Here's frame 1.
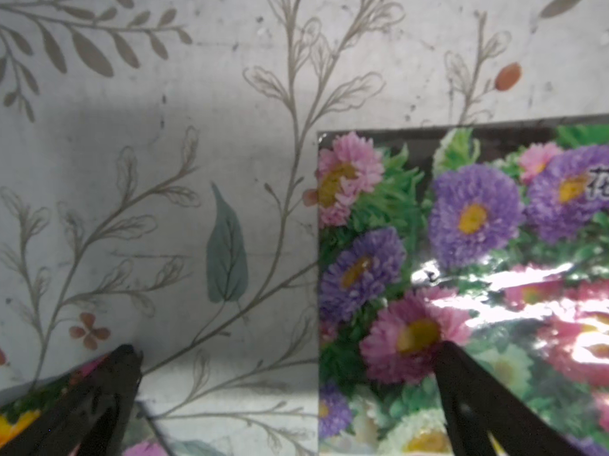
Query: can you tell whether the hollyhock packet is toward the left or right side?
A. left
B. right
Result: B
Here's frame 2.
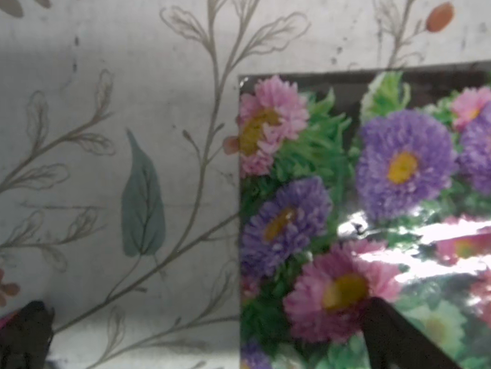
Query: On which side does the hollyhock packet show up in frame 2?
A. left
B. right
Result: B
